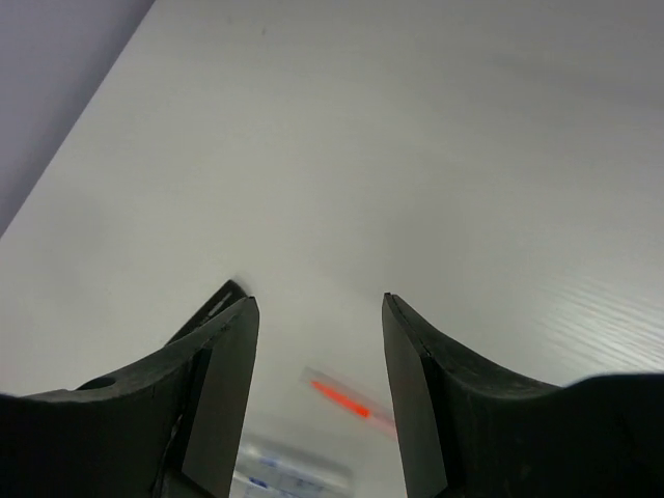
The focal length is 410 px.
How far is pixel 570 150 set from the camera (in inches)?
10.27

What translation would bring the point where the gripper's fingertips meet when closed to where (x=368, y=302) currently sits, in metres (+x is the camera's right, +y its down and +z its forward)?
(0.029, 0.015, 0.128)

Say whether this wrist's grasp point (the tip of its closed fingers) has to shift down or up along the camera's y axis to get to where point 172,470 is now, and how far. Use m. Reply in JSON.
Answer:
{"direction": "down", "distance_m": 0.019}

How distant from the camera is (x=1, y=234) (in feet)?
1.513

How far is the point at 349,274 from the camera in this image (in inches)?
11.36

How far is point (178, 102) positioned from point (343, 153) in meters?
0.202

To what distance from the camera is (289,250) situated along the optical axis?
31.2 cm

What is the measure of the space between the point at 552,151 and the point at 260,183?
0.713ft

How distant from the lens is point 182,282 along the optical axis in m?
0.338

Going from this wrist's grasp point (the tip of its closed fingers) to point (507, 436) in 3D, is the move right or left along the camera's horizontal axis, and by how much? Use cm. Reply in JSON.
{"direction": "right", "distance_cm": 2.6}

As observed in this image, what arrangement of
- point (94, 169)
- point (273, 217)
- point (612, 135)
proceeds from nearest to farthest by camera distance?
point (612, 135) < point (273, 217) < point (94, 169)

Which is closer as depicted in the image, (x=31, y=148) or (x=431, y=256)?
(x=431, y=256)

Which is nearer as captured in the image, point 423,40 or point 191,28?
point 423,40

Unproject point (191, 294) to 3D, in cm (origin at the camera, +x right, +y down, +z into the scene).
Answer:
(-11.6, 3.4, 33.2)

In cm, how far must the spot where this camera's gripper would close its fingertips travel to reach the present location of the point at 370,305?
13.1

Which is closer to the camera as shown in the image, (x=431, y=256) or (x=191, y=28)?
(x=431, y=256)

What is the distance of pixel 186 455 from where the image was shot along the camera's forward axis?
0.077m

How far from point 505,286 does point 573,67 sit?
0.161 metres

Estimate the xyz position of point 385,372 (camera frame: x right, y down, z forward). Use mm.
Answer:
(32, 76, 259)

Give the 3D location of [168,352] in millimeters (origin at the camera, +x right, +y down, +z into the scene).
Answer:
(-38, 23, 93)

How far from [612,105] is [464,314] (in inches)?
6.52

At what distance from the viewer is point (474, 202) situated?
0.273 meters

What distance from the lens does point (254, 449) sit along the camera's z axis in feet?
0.896

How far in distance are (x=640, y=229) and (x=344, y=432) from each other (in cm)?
21.2

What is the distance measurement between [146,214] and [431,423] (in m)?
0.363

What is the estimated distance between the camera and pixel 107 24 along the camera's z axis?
468 mm

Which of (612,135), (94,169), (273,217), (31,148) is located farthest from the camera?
(31,148)
